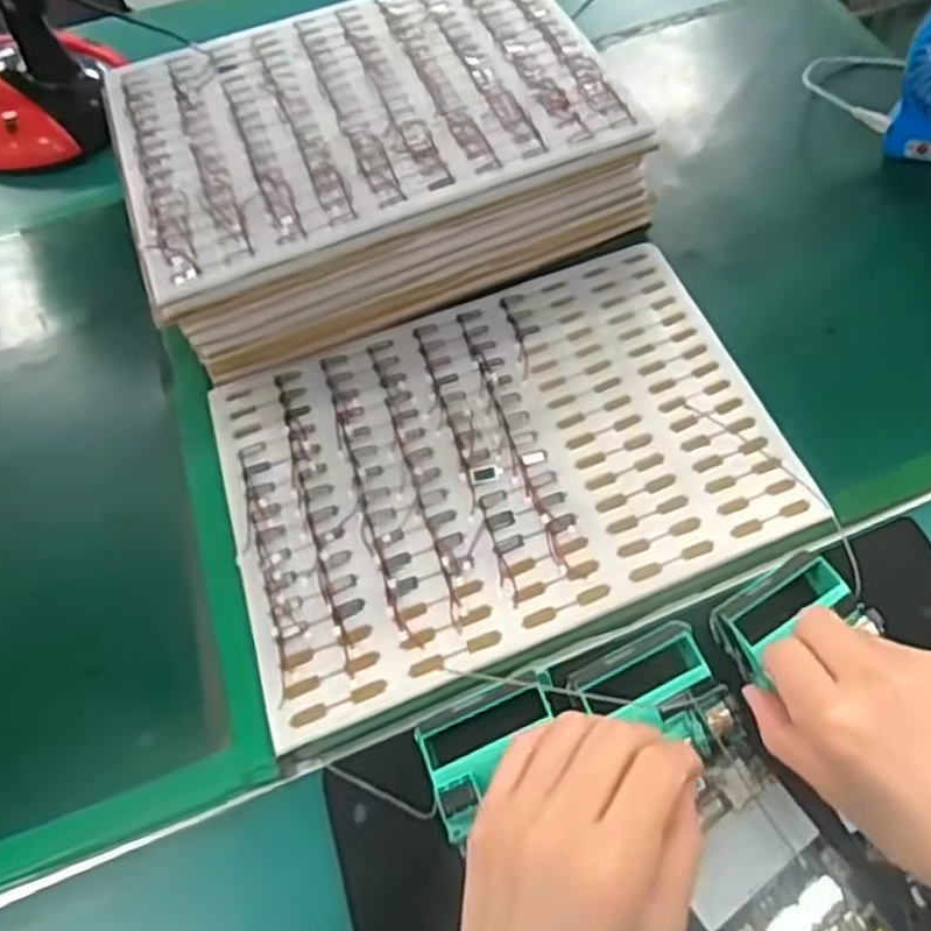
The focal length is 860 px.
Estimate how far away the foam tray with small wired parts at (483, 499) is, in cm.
52.9
